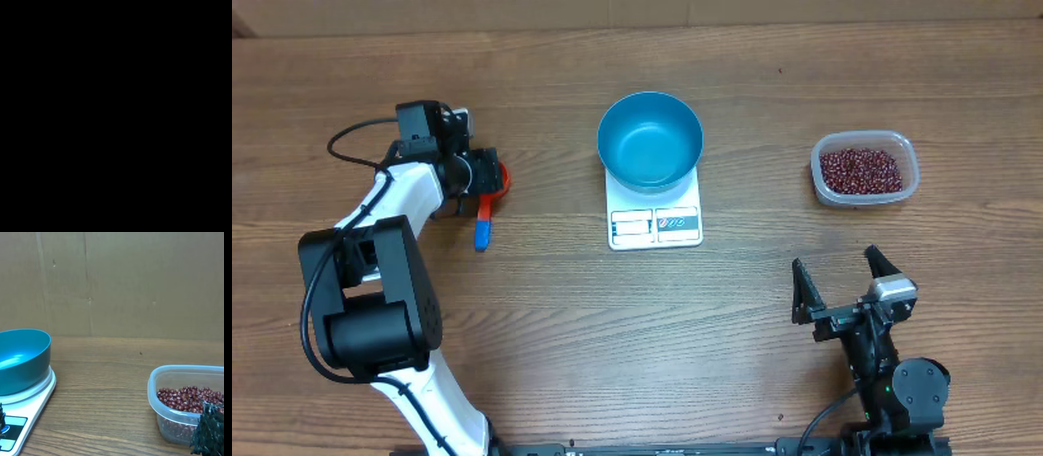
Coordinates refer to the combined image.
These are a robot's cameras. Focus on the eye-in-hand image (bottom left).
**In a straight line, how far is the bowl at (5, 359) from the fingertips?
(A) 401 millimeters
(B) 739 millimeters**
A

